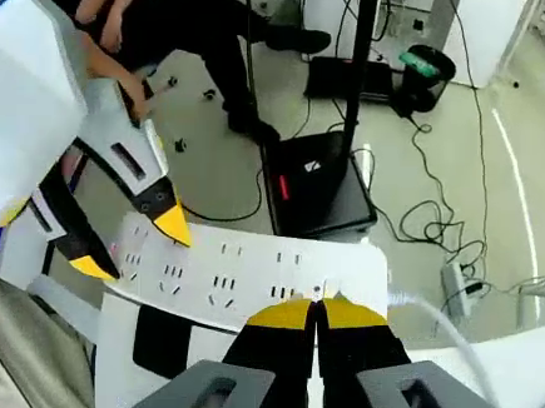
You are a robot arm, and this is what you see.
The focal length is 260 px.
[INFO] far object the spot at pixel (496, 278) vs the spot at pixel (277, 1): spot at pixel (277, 1)
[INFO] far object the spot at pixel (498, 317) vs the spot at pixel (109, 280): spot at pixel (498, 317)
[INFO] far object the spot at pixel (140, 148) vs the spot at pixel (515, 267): spot at pixel (515, 267)
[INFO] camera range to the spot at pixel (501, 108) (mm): 1114
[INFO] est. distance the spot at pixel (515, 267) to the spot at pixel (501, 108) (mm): 1052
